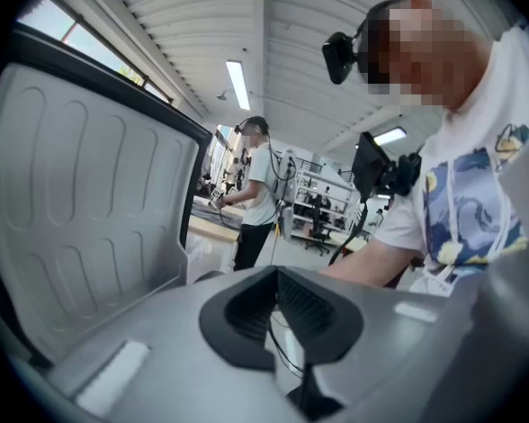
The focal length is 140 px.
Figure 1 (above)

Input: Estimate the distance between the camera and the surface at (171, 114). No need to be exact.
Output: 165 millimetres
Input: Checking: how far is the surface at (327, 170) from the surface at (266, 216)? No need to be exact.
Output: 3330 millimetres
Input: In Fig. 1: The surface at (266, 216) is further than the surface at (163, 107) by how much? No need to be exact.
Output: 871 millimetres
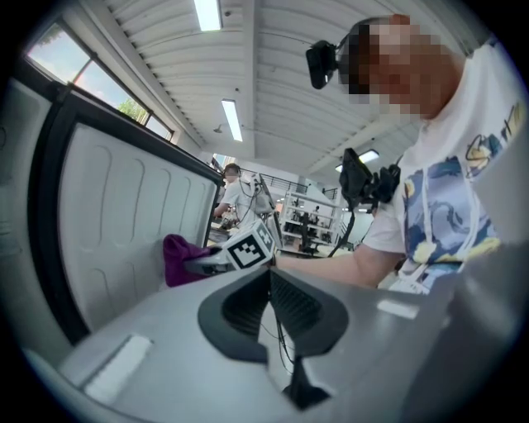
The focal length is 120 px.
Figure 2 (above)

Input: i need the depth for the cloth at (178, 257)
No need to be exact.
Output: 210 millimetres
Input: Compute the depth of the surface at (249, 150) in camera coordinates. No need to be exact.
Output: 3436 millimetres
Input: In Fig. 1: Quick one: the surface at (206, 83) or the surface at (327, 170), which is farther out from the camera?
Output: the surface at (327, 170)
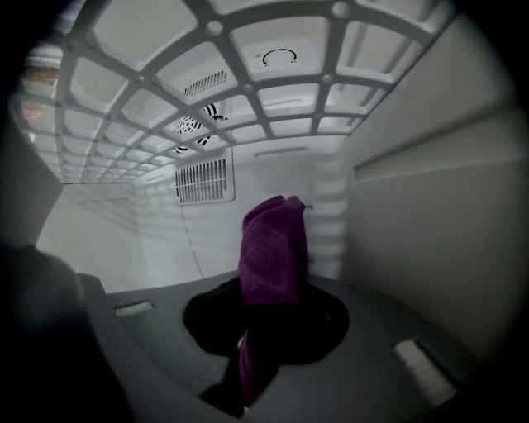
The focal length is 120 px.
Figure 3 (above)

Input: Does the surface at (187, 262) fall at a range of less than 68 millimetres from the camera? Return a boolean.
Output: false
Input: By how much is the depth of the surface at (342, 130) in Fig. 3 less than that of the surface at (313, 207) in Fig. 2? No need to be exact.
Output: 3681 millimetres
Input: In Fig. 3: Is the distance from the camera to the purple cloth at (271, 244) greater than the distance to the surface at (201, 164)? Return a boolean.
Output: false
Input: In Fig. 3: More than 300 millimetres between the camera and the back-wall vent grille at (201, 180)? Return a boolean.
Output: false
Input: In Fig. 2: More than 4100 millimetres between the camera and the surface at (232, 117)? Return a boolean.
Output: false
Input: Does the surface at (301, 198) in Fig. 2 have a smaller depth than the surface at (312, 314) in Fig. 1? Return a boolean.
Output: false
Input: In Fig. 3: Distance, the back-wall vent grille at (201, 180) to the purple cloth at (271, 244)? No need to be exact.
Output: 119 millimetres
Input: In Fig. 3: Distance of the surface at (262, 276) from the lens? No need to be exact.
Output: 78 millimetres
